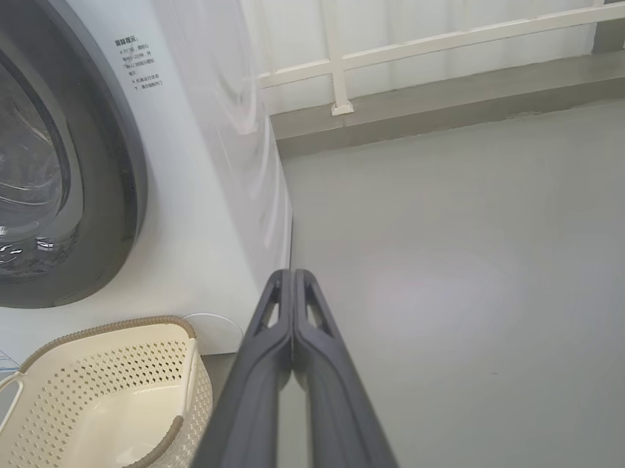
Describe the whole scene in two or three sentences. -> A robot gripper with grey fingers points out over a plain grey floor. On the left stands a white front-loading washing machine with a dark round door, and a cream basket sits in front of it. A white railing rises from a low grey ledge along the back.
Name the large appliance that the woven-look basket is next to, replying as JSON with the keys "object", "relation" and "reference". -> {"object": "basket", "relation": "next to", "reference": "washing machine"}
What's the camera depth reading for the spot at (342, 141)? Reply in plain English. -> The camera is 112.8 cm from the spot at (342, 141).
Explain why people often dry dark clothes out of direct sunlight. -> Strong sunlight can fade the dyes in dark fabric over time.
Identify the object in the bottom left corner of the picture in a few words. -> A cream perforated plastic basket
